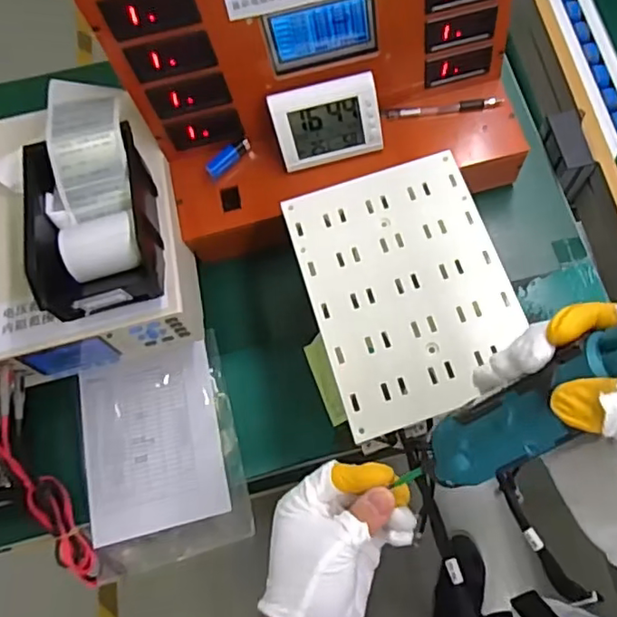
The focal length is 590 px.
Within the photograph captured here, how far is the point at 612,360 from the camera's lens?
265 millimetres

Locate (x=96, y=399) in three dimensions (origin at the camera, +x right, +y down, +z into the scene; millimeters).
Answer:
(-233, 98, 697)

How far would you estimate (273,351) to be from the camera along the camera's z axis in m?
0.723

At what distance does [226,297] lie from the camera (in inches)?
27.95

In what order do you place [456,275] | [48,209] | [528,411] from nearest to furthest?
[528,411], [456,275], [48,209]

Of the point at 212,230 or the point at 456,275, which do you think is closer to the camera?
the point at 456,275

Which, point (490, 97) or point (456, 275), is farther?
point (490, 97)

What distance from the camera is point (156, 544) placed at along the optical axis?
0.664 meters

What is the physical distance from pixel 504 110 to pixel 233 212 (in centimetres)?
33.2

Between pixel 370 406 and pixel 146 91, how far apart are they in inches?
14.84

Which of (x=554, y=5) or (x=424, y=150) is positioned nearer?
(x=424, y=150)

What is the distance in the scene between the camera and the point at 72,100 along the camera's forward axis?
60.6 centimetres

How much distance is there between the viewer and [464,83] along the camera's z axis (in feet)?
2.117

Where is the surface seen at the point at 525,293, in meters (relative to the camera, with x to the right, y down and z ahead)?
(0.256, -0.019, 0.668)

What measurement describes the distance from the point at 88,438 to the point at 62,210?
25.5 cm

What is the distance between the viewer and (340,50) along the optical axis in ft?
1.939

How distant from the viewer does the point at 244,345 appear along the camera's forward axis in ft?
2.345

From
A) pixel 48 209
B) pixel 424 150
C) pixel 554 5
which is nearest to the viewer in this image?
pixel 48 209

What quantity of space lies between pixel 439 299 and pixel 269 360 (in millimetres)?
270

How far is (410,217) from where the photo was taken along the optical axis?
543 millimetres

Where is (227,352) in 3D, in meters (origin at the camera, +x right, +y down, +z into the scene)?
(-0.091, 0.049, 0.708)

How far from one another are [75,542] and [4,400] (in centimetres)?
16.7

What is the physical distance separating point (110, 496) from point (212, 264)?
0.887ft
